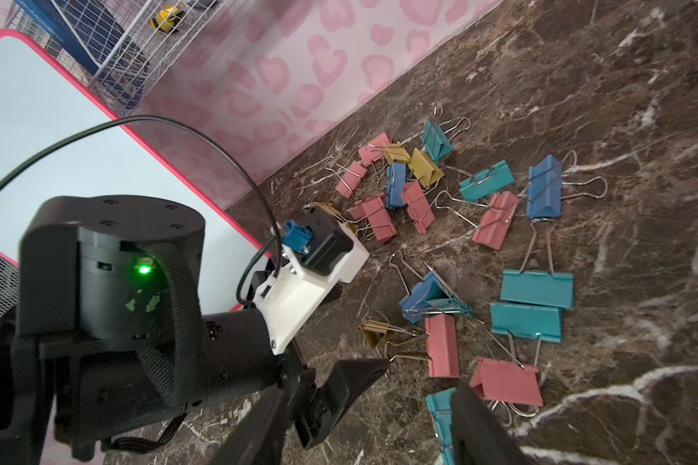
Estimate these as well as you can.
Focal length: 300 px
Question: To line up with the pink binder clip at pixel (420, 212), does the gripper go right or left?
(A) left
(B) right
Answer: (B) right

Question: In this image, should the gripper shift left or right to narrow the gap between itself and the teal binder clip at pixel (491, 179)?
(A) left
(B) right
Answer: (B) right

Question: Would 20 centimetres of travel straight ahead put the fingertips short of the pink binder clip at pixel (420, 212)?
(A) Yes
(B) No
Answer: (A) Yes

